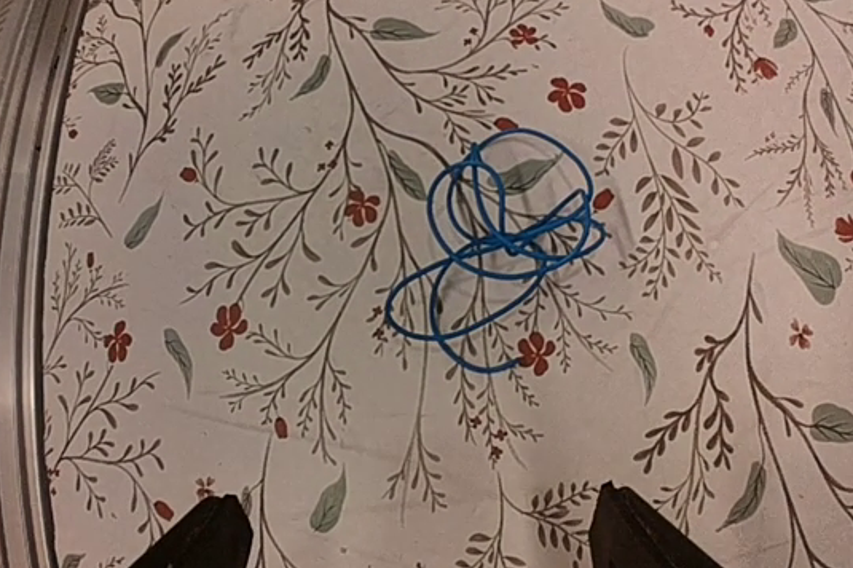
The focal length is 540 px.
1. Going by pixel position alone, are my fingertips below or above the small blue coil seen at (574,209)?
The fingertips appear below the small blue coil seen at (574,209) in the photo.
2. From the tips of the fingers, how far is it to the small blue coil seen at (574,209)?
It's 0.14 metres.
